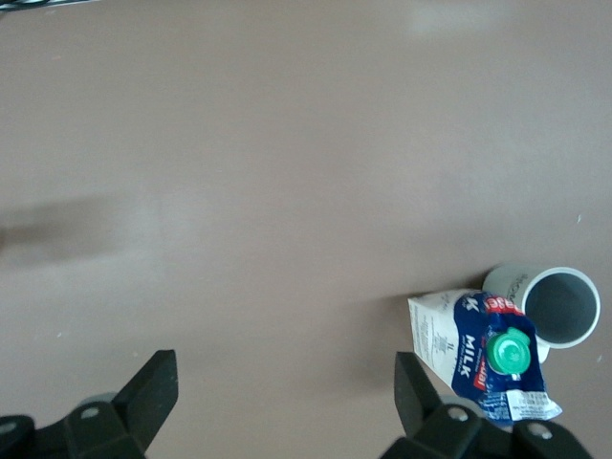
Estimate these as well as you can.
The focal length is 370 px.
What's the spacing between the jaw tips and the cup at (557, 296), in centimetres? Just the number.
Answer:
40.9
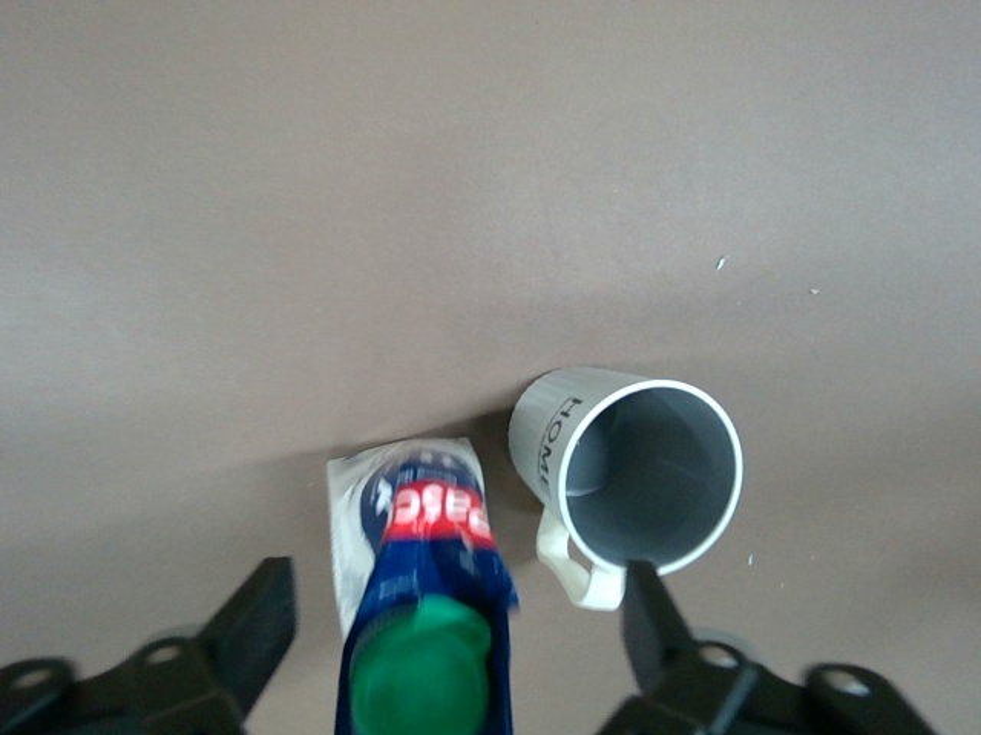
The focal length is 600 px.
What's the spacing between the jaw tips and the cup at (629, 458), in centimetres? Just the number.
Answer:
18.5
